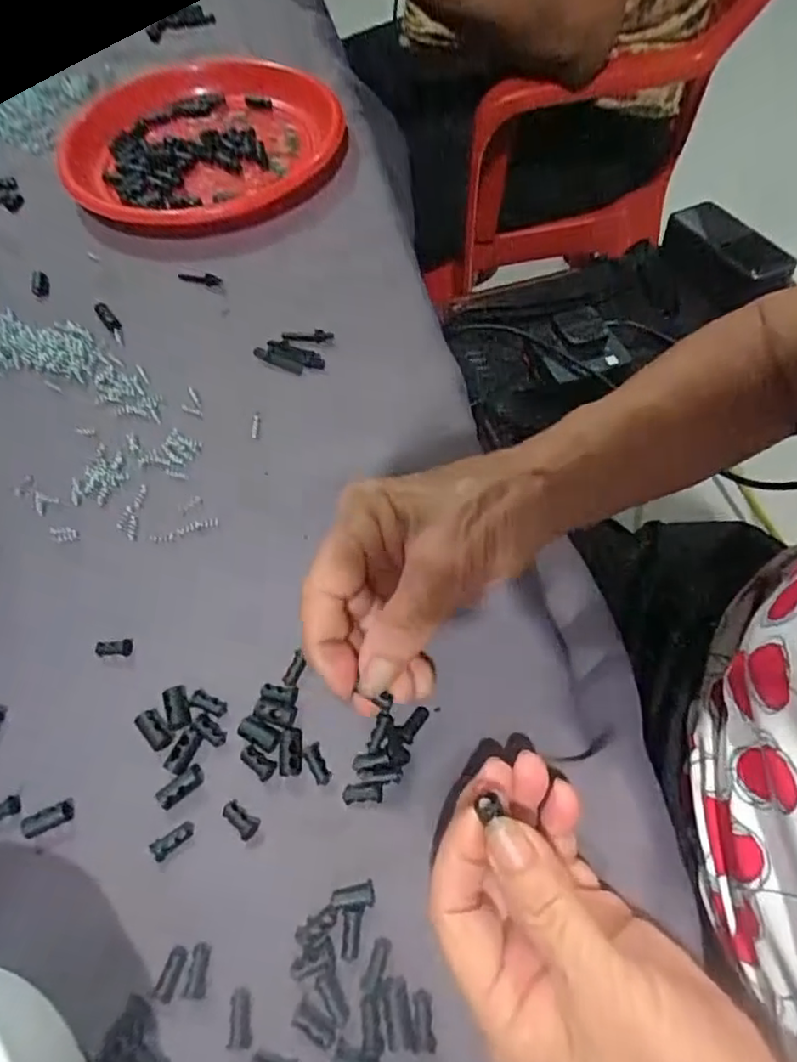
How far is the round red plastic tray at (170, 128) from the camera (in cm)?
51.3
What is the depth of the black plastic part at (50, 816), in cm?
27.0
